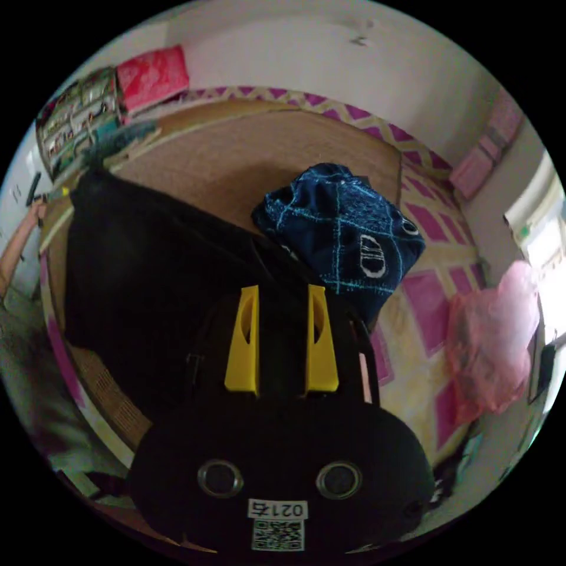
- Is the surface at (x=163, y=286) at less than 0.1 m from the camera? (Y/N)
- N
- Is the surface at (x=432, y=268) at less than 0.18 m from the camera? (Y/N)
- N
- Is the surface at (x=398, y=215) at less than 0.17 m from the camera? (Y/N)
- N
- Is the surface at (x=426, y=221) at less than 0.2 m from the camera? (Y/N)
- N
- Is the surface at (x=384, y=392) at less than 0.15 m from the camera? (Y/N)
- N
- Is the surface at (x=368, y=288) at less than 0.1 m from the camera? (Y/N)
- N
